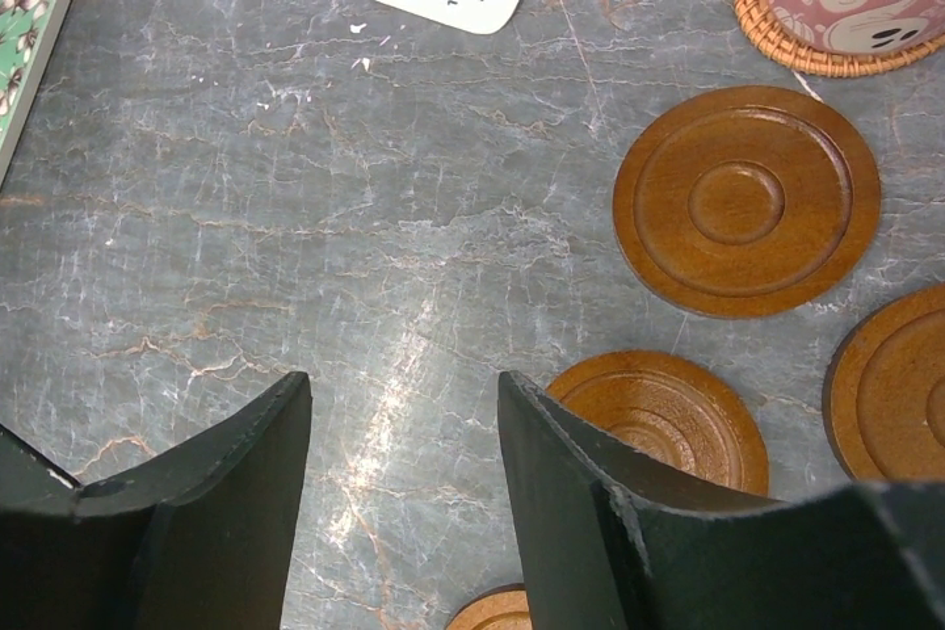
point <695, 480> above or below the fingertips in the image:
below
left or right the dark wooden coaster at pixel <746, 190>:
right
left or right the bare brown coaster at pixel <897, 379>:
right
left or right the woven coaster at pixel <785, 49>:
right
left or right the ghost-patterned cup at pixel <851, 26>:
right
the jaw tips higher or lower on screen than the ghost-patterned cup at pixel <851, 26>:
lower
